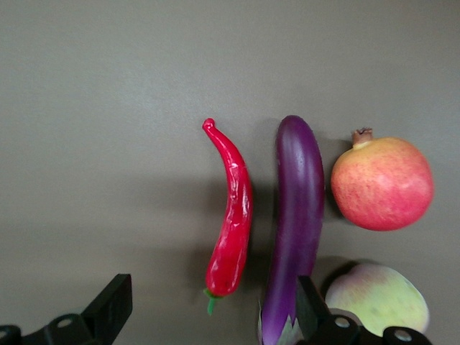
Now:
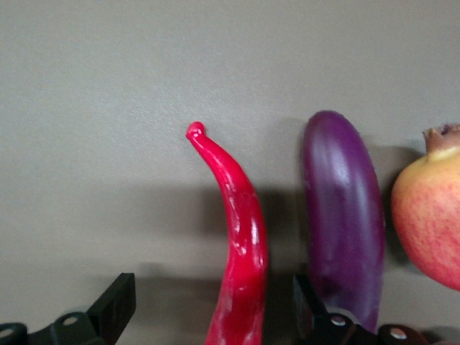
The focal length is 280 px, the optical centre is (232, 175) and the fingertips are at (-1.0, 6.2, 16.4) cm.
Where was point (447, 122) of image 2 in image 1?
[365, 126]
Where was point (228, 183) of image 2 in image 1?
[229, 159]
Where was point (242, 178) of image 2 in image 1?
[238, 156]
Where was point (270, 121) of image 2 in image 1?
[257, 119]
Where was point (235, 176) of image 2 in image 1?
[234, 155]
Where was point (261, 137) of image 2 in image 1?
[251, 130]
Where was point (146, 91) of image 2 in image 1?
[176, 96]
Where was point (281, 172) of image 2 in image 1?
[263, 154]
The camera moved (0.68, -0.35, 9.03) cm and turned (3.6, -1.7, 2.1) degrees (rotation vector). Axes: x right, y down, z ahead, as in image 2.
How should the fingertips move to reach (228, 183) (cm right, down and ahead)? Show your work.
Match in image 1: (229, 159)
Lens distortion: small
With the camera's turn undone = (229, 159) rotated by (-3.6, 1.7, -2.1) degrees = (237, 177)
Shift in x = 237 - 228 = 9 px, too small to triangulate
Estimated depth ~ 16.0 cm
Right of the camera = (x - centre x) * depth / focal length = (228 - 232) * 16.0 / 280 = -0.2 cm
Down from the camera = (y - centre y) * depth / focal length = (183 - 175) * 16.0 / 280 = 0.5 cm
Offset = (right, down, depth) - fingertips = (-0.2, 0.5, 16.0) - (-1.0, 6.2, 16.4) = (0.8, -5.7, -0.4) cm
Between the fingers? no
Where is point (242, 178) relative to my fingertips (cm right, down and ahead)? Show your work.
Match in image 1: (238, 156)
Lens distortion: small
With the camera's turn undone = (238, 156) rotated by (-3.6, 1.7, -2.1) degrees = (246, 173)
Shift in y = 173 - 178 = -5 px, too small to triangulate
Estimated depth ~ 16.2 cm
Right of the camera = (x - centre x) * depth / focal length = (242 - 232) * 16.2 / 280 = 0.6 cm
Down from the camera = (y - centre y) * depth / focal length = (178 - 175) * 16.2 / 280 = 0.2 cm
Offset = (right, down, depth) - fingertips = (0.6, 0.2, 16.2) - (-1.0, 6.2, 16.4) = (1.6, -6.0, -0.2) cm
Between the fingers? no
